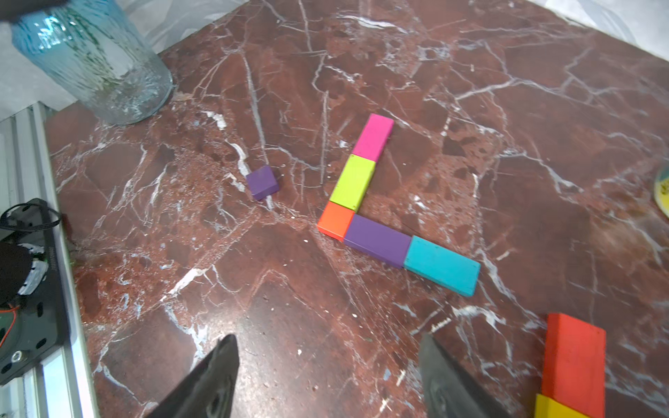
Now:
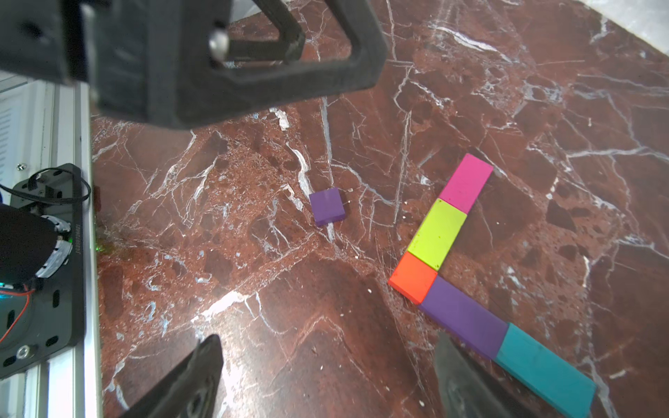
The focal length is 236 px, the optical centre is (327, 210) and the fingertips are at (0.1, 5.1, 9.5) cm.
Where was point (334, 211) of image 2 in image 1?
[267, 185]
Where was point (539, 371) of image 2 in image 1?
[438, 265]
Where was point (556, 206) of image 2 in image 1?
[449, 140]
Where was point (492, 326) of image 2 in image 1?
[400, 241]
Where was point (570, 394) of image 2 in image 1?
[461, 276]
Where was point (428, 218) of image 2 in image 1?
[344, 172]
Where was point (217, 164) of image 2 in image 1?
[168, 170]
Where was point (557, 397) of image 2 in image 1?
[454, 282]
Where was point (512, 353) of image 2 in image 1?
[415, 257]
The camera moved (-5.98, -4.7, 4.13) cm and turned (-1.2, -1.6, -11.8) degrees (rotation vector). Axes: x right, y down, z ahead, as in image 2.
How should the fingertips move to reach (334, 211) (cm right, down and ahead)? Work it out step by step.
In image 1: (267, 185)
Lens distortion: small
Corrected for the turn = (267, 185) rotated by (1.2, 1.6, 11.8) degrees = (281, 169)
Parallax in x = 281 - 334 = -53 px
Pixels from centre = 281 - 327 = -46 px
Depth = (focal length · move right - pixels from centre · move ahead) / parallax = (236 · (-5.98) - (-46) · 4.13) / (-53) = (-1411.28 - (-189.98)) / (-53) = -1221.3 / (-53) = 23.0 cm
Right of the camera = (x - centre x) · depth / focal length = (334 - 327) · 23.0 / 236 = 0.7 cm
Down from the camera = (y - centre y) · depth / focal length = (211 - 210) · 23.0 / 236 = 0.1 cm
Offset = (right, down, depth) - fingertips = (0.7, 0.1, 23.0) - (0.1, 5.1, 9.5) = (0.6, -5.0, 13.5) cm
Would the fingertips close on that exact spot? no
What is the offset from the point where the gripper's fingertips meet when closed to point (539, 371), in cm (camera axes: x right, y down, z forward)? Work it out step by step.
In image 1: (438, 265)
Lens distortion: small
Corrected for the turn = (438, 265) rotated by (1.2, 1.6, 11.8) degrees = (432, 283)
Parallax in x = 432 - 539 = -107 px
Pixels from centre = 432 - 327 = 105 px
Depth = (focal length · move right - pixels from centre · move ahead) / parallax = (236 · (-5.98) - 105 · 4.13) / (-107) = (-1411.28 - 433.65) / (-107) = -1844.93 / (-107) = 17.2 cm
Right of the camera ≈ 15.6 cm
Down from the camera ≈ 11.0 cm
Offset = (right, down, depth) - fingertips = (15.6, 11.0, 17.2) - (0.1, 5.1, 9.5) = (15.5, 5.9, 7.7) cm
Would the fingertips close on that exact spot? no
